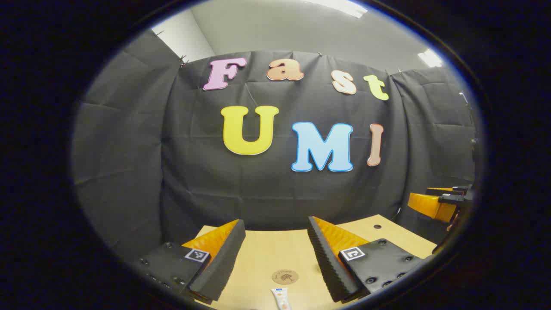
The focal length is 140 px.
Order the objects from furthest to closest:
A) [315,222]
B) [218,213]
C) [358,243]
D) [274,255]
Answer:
[218,213] → [274,255] → [315,222] → [358,243]

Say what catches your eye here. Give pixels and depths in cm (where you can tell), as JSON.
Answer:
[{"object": "round coaster", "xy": [285, 276]}, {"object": "toothpaste", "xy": [282, 298]}, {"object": "desk", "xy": [267, 254], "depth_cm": 42.7}]

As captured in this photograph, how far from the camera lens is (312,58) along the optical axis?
82.0cm

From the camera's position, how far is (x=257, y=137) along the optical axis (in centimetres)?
77.8

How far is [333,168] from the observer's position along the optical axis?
2.513 ft

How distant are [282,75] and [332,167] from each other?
2.602 ft

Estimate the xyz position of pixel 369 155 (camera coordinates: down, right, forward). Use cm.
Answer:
(-0.4, 63.9, 76.7)

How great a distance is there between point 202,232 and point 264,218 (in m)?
0.379

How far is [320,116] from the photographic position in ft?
2.585

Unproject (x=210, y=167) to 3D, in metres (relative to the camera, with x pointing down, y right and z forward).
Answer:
(0.078, -0.385, 0.740)

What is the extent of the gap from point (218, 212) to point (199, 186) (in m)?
0.221

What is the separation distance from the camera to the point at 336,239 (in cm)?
8.6

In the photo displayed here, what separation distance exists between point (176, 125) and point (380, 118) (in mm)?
1508

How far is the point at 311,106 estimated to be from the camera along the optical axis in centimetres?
79.0

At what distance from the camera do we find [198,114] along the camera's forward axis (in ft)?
2.508

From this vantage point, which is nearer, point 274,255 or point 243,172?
point 274,255

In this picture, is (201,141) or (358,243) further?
(201,141)

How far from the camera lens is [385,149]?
0.768 meters
